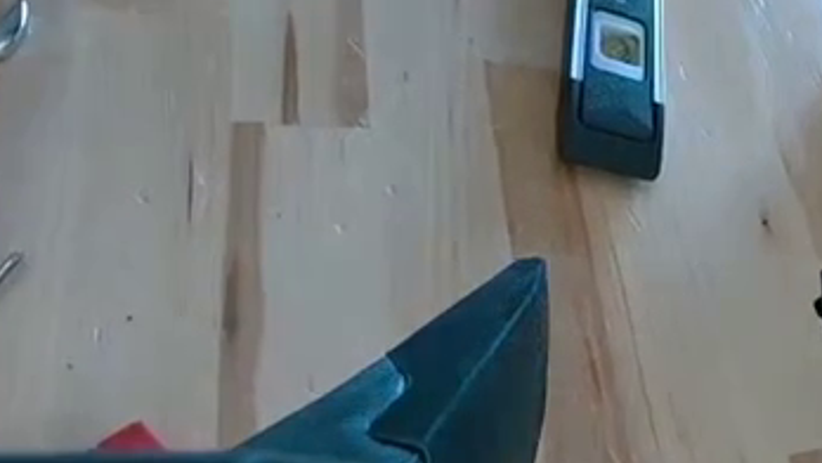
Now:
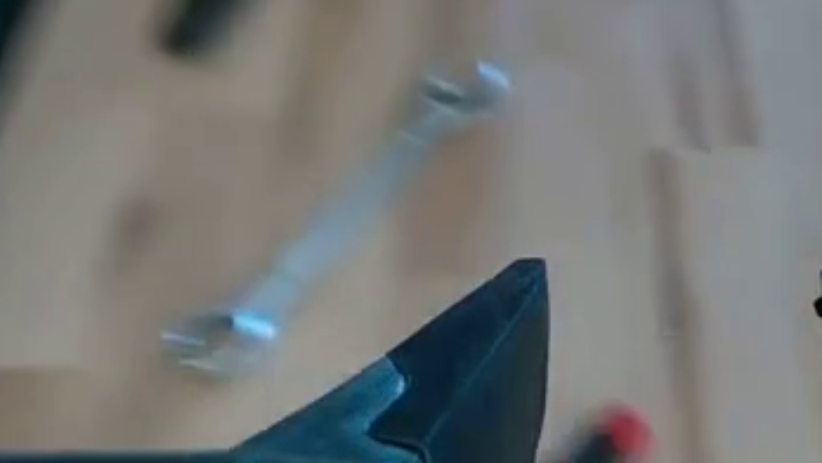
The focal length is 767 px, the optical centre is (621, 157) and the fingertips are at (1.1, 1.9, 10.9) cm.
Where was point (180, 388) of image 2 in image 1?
out of view
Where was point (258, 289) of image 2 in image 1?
out of view
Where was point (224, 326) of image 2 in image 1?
out of view
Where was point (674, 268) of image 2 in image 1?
[241, 258]
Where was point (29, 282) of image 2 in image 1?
out of view
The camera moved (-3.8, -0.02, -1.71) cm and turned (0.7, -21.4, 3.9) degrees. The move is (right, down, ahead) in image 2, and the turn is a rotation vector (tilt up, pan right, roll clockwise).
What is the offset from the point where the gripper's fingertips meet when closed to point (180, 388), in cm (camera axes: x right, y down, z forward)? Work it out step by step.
Same point in image 1: out of view, so can't triangulate
Depth ≈ 22.2 cm
Right of the camera ≈ -12.9 cm
Down from the camera ≈ 6.8 cm
Offset = (right, down, depth) - fingertips = (-12.9, 6.8, 22.2) - (1.1, 1.9, 10.9) = (-14.0, 4.9, 11.3) cm
Between the fingers? no
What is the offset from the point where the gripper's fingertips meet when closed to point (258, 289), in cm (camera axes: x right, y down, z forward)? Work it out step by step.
Same point in image 1: out of view, so can't triangulate
Depth ≈ 24.0 cm
Right of the camera ≈ -11.5 cm
Down from the camera ≈ 4.2 cm
Offset = (right, down, depth) - fingertips = (-11.5, 4.2, 24.0) - (1.1, 1.9, 10.9) = (-12.6, 2.3, 13.1) cm
Between the fingers? no
